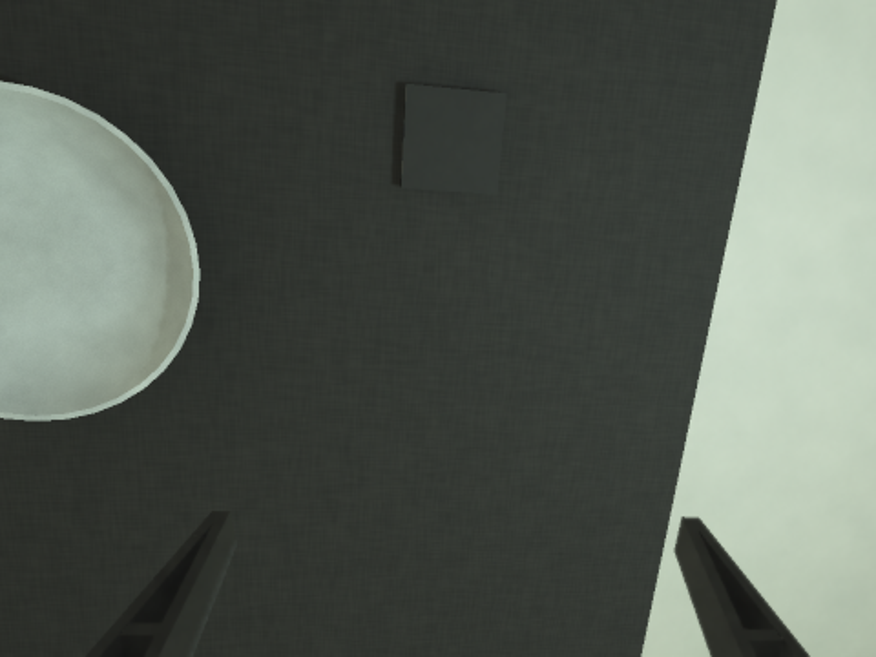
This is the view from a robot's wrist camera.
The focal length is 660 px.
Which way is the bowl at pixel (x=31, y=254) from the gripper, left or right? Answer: Looks like left.
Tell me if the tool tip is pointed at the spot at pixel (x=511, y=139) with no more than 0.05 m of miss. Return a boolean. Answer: true
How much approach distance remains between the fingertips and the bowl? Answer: The bowl is 0.24 m ahead.
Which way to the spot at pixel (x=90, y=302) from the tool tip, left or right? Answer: Hmm, left.
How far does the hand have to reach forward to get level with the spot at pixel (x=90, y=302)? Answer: Around 0.24 m forward.
